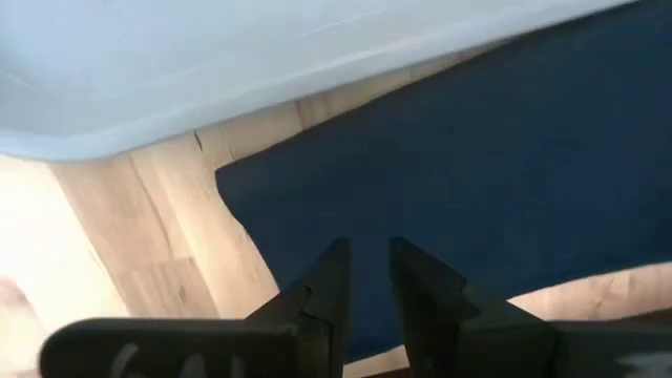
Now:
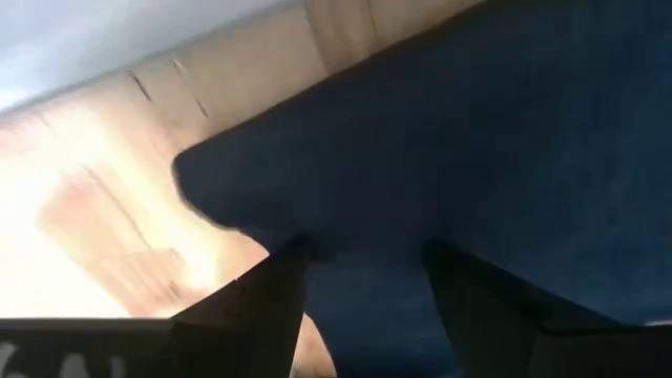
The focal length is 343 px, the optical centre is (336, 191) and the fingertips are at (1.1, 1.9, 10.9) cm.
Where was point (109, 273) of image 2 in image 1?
[135, 286]
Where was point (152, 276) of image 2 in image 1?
[168, 285]
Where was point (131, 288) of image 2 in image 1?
[148, 299]
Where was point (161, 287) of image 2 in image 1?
[172, 295]
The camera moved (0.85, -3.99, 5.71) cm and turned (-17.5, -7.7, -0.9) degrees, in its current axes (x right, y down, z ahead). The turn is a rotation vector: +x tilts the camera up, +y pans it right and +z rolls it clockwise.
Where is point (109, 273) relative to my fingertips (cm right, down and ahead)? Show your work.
Match in image 1: (135, 286)
Lens distortion: small
With the camera's turn undone = (135, 286) rotated by (17.5, 7.7, 0.9) degrees = (198, 174)
Disparity in y = 174 - 273 = -99 px
Pixels from centre = 174 - 191 = -17 px
Depth = (focal length × move down - pixels from centre × move ahead) / disparity = (343 × (-3.99) - (-17) × 5.71) / (-99) = (-1368.57 - (-97.07)) / (-99) = -1271.5 / (-99) = 12.8 cm
Right of the camera = (x - centre x) × depth / focal length = (109 - 336) × 12.8 / 343 = -8.5 cm
Down from the camera = (y - centre y) × depth / focal length = (273 - 191) × 12.8 / 343 = 3.1 cm
Offset = (right, down, depth) - fingertips = (-8.5, 3.1, 12.8) - (1.1, 1.9, 10.9) = (-9.6, 1.2, 1.9) cm
Is that point where the fingertips would close? no
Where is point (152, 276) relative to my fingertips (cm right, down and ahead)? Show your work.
Match in image 1: (168, 285)
Lens distortion: small
With the camera's turn undone = (168, 285) rotated by (17.5, 7.7, 0.9) degrees = (226, 174)
Disparity in y = 174 - 276 = -102 px
Pixels from centre = 174 - 191 = -17 px
Depth = (focal length × move down - pixels from centre × move ahead) / disparity = (343 × (-3.99) - (-17) × 5.71) / (-102) = (-1368.57 - (-97.07)) / (-102) = -1271.5 / (-102) = 12.5 cm
Right of the camera = (x - centre x) × depth / focal length = (152 - 336) × 12.5 / 343 = -6.7 cm
Down from the camera = (y - centre y) × depth / focal length = (276 - 191) × 12.5 / 343 = 3.1 cm
Offset = (right, down, depth) - fingertips = (-6.7, 3.1, 12.5) - (1.1, 1.9, 10.9) = (-7.8, 1.2, 1.6) cm
Is that point where the fingertips would close? no
